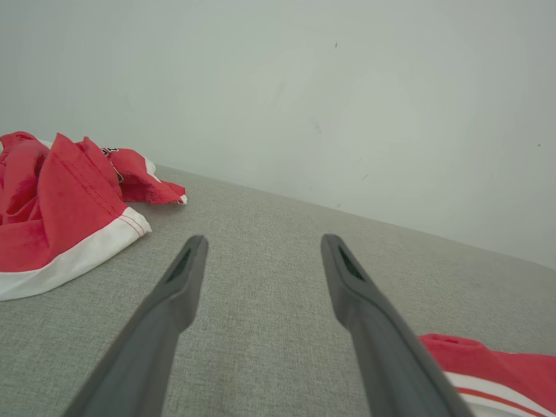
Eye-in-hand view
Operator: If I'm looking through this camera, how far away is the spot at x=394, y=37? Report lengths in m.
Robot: 0.60 m
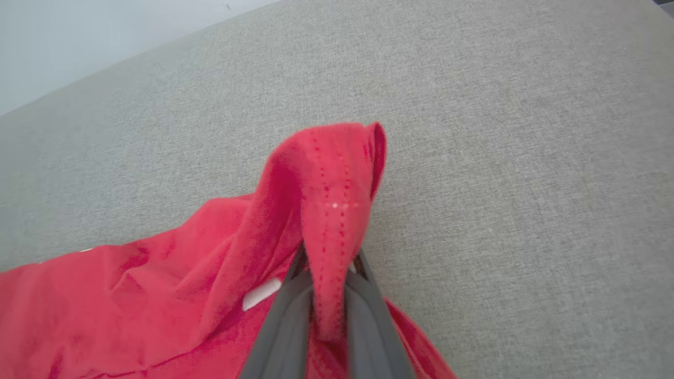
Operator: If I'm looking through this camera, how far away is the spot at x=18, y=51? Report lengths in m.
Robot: 0.57 m
